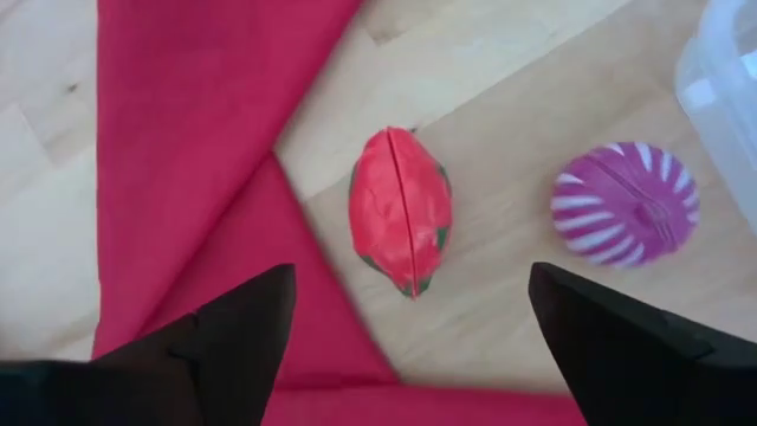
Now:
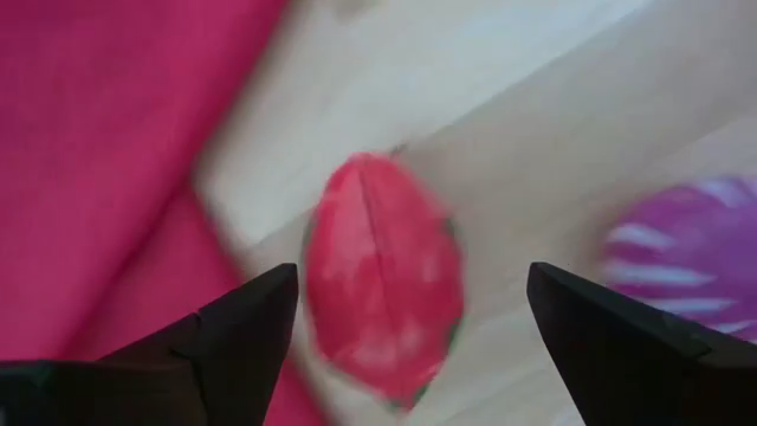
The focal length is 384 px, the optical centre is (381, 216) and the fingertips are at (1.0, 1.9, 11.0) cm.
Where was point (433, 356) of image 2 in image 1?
[434, 251]
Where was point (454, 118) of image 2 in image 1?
[452, 109]
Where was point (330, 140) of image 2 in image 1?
[367, 123]
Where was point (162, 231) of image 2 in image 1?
[255, 183]
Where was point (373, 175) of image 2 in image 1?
[397, 139]
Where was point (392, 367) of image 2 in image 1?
[404, 257]
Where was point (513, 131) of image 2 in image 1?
[493, 117]
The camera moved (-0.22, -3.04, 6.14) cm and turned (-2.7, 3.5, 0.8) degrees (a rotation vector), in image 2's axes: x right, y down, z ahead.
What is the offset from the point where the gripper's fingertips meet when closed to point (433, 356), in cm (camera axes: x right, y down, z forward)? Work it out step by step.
Same point in image 1: (434, 251)
Lens distortion: small
With the camera's turn undone = (434, 251) rotated by (2.7, -3.5, -0.8) degrees = (410, 232)
Parallax in y = 232 − 356 = -124 px
Pixels from centre = 232 − 216 = 16 px
Depth = (focal length × move down − pixels from centre × move ahead) ÷ parallax = (384 × (-3.04) − 16 × 6.14) ÷ (-124) = (-1167.36 − 98.24) ÷ (-124) = -1265.6 ÷ (-124) = 10.2 cm
Right of the camera = (x − centre x) × depth ÷ focal length = (433 − 381) × 10.2 ÷ 384 = 1.4 cm
Down from the camera = (y − centre y) × depth ÷ focal length = (356 − 216) × 10.2 ÷ 384 = 3.7 cm
Offset = (right, down, depth) − fingertips = (1.4, 3.7, 10.2) − (1.0, 1.9, 11.0) = (0.4, 1.8, -0.8) cm
If I closed now, would that point be between the fingertips? maybe
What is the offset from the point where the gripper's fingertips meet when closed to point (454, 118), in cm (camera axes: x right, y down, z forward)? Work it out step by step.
Same point in image 1: (452, 109)
Lens distortion: small
With the camera's turn undone = (452, 109) rotated by (2.7, -3.5, -0.8) degrees = (427, 89)
Parallax in y = 89 − 118 = -29 px
Pixels from centre = 89 − 216 = -127 px
Depth = (focal length × move down − pixels from centre × move ahead) ÷ parallax = (384 × (-3.04) − (-127) × 6.14) ÷ (-29) = (-1167.36 − (-779.78)) ÷ (-29) = -387.58 ÷ (-29) = 13.4 cm
Right of the camera = (x − centre x) × depth ÷ focal length = (454 − 381) × 13.4 ÷ 384 = 2.5 cm
Down from the camera = (y − centre y) × depth ÷ focal length = (118 − 216) × 13.4 ÷ 384 = -3.4 cm
Offset = (right, down, depth) − fingertips = (2.5, -3.4, 13.4) − (1.0, 1.9, 11.0) = (1.5, -5.3, 2.4) cm
If I closed now, would that point be between the fingertips? no
